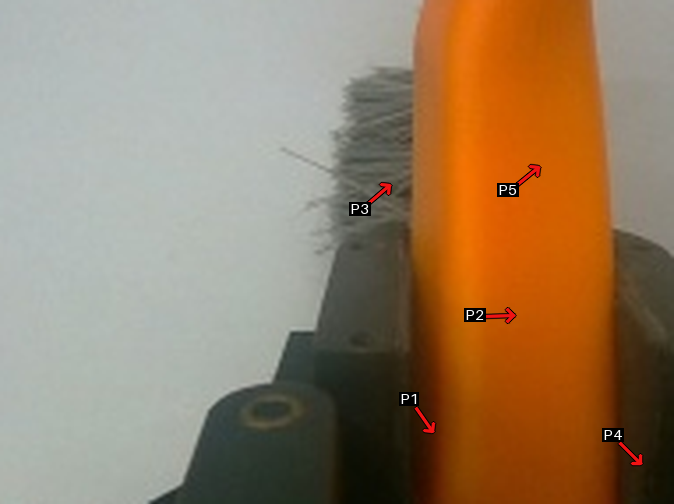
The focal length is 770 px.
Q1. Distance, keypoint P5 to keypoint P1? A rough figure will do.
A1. 31mm

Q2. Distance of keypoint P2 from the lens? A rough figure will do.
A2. 82mm

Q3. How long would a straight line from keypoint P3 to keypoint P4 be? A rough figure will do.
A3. 93mm

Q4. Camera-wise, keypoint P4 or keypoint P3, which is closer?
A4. keypoint P4

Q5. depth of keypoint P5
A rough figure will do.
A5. 79mm

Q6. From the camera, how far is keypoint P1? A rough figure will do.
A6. 84mm

